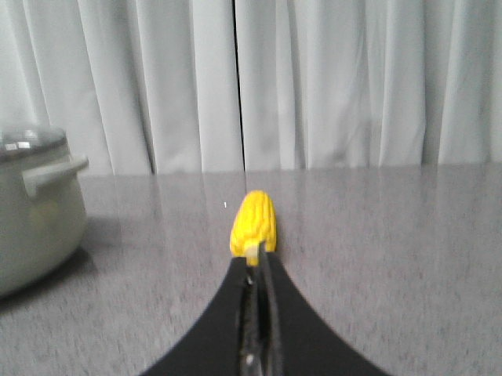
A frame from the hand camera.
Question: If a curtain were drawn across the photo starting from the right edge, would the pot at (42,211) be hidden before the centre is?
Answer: No.

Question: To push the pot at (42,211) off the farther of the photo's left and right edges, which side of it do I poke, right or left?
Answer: Left.

